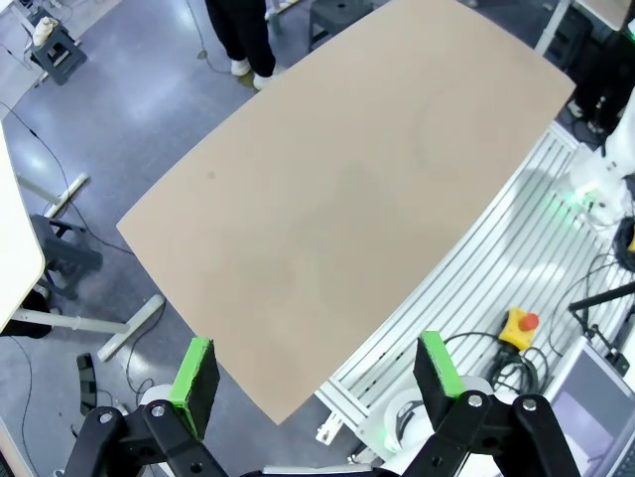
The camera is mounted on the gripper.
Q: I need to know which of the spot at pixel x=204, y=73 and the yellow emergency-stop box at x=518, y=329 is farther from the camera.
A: The spot at pixel x=204, y=73 is the more distant one.
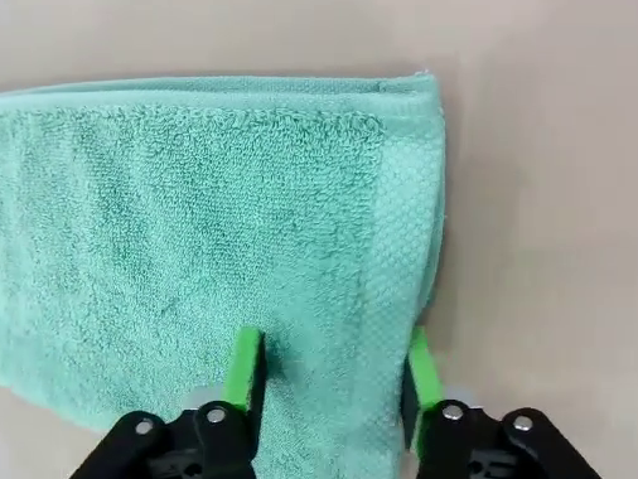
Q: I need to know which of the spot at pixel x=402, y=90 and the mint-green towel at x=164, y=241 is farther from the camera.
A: The mint-green towel at x=164, y=241 is the more distant one.
